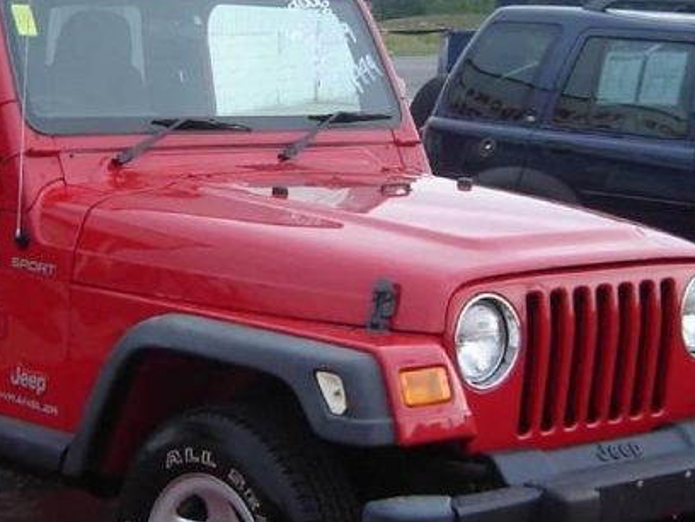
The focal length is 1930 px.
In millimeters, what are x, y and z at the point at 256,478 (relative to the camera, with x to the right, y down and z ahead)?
(-228, 545, 4826)

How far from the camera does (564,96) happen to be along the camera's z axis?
10530mm

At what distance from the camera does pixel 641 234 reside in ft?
18.1

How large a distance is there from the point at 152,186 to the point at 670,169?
4894 mm

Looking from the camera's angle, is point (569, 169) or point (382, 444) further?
point (569, 169)

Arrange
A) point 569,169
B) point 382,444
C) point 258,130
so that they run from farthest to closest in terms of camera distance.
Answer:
point 569,169, point 258,130, point 382,444

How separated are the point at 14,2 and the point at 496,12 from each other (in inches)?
218

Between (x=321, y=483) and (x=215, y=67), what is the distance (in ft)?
6.19

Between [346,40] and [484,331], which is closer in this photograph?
[484,331]

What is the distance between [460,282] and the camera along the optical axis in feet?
15.8

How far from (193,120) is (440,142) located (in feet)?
16.2

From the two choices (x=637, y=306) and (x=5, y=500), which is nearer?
(x=637, y=306)

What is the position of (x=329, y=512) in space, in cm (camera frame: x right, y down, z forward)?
(-4, 63, 480)

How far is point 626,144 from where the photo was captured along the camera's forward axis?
10.2m

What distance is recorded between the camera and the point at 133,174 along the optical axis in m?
5.83

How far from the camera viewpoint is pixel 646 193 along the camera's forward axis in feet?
33.2

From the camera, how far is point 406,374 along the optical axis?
15.3ft

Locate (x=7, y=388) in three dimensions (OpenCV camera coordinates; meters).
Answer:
(-1.01, 0.38, 5.71)

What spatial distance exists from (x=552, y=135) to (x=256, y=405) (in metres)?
5.67

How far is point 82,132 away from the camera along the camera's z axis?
5840 mm

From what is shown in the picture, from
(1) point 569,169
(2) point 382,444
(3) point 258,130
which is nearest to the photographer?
(2) point 382,444

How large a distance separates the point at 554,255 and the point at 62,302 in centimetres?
143

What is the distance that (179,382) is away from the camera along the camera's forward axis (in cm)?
544
